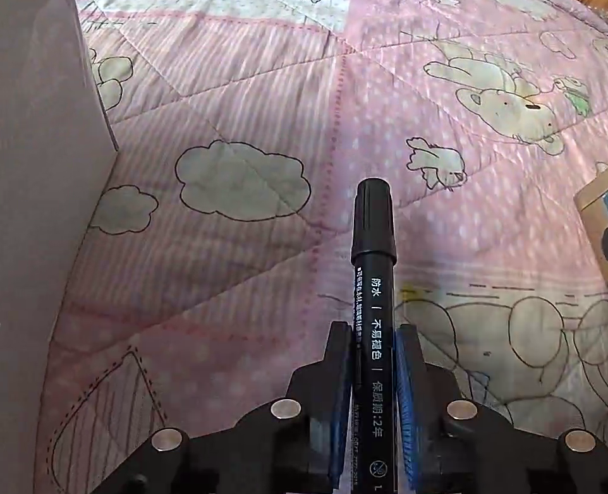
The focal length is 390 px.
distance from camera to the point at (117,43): 230 mm
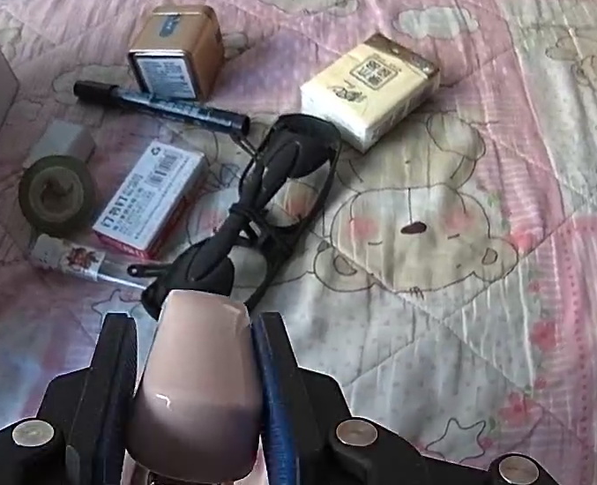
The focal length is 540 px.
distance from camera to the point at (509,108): 336 mm
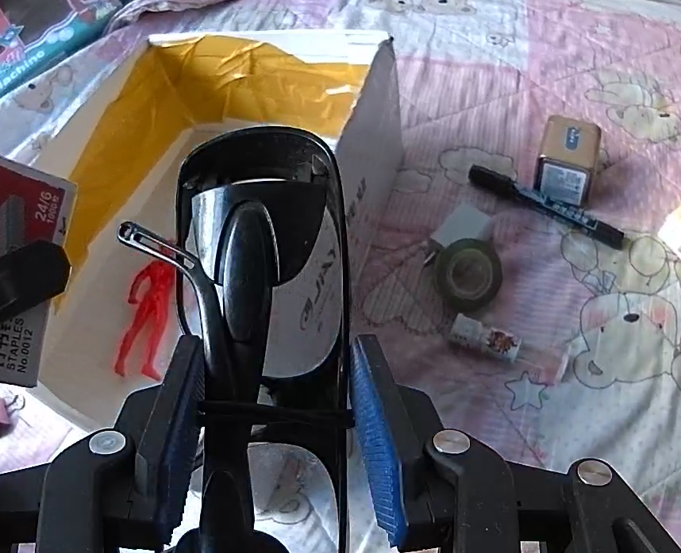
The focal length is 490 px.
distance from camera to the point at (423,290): 339 mm
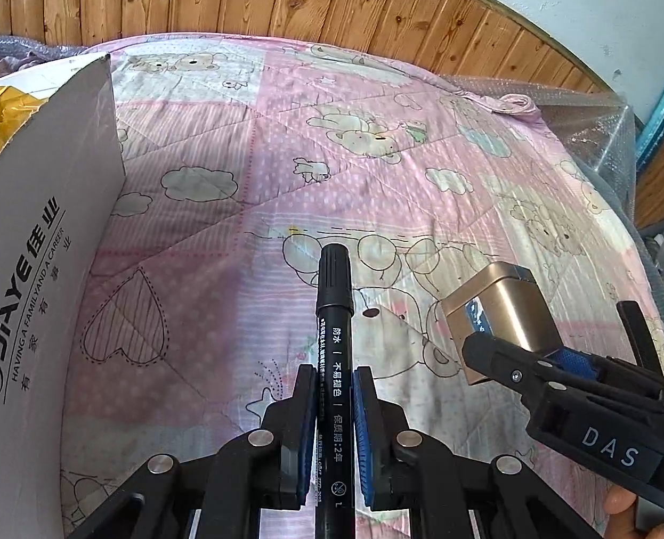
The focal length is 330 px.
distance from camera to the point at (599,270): 362 mm
